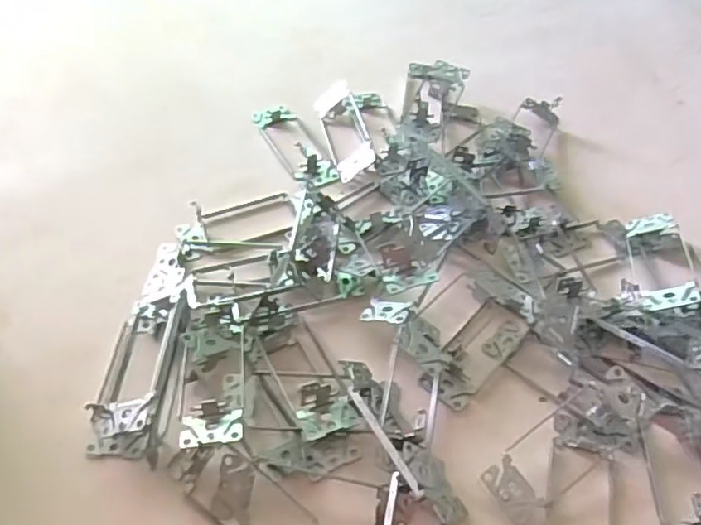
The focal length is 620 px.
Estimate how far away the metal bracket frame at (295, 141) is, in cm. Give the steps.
Edges: (265, 109), (324, 186)
Real size: about 8.2 cm
Apparent size = sqrt((324 - 265)^2 + (186 - 109)^2) = 97 px
Distance from the camera = focal length * real size / apparent size = 620 * 8.2 / 97 = 52.4 cm
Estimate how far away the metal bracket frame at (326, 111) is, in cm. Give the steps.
Edges: (326, 89), (361, 172)
Real size: about 7.6 cm
Apparent size = sqrt((361 - 326)^2 + (172 - 89)^2) = 90 px
Distance from the camera = focal length * real size / apparent size = 620 * 7.6 / 90 = 52.4 cm
